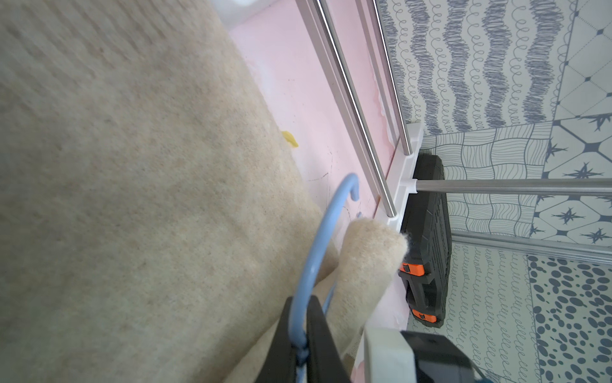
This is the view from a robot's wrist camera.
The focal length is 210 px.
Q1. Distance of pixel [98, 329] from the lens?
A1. Approximately 9.8 cm.

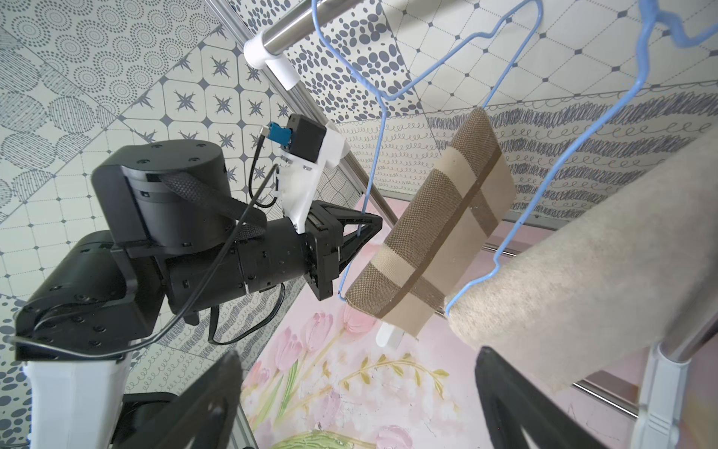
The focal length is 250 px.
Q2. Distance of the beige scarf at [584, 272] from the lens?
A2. Approximately 20.4 cm.

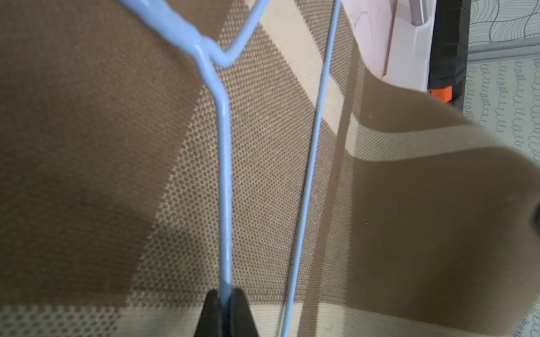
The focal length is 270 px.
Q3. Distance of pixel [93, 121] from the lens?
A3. Approximately 6.4 cm.

